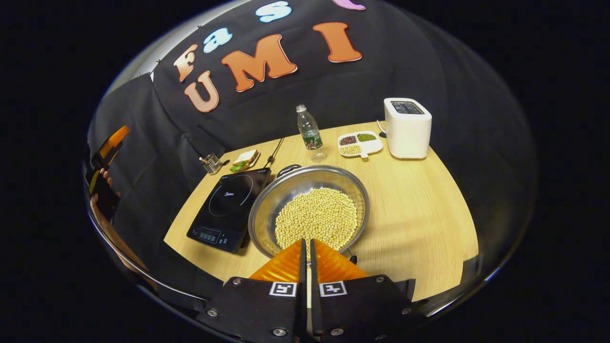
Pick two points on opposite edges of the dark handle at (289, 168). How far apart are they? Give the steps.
Real span ≈ 6.7 cm
Opposite edges: (277, 175), (298, 164)
Span in the image = √((298 - 277)² + (175 - 164)²) = 24 px
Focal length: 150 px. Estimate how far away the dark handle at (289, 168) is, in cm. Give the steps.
Depth = focal length · real span / span in the image = 150 · 6.7 / 24 = 41.9 cm
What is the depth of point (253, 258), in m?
0.30
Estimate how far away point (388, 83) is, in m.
0.54
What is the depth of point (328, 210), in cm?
33.2
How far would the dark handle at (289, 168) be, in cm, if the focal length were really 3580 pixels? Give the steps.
Depth = focal length · real span / span in the image = 3580 · 6.7 / 24 = 999.4 cm
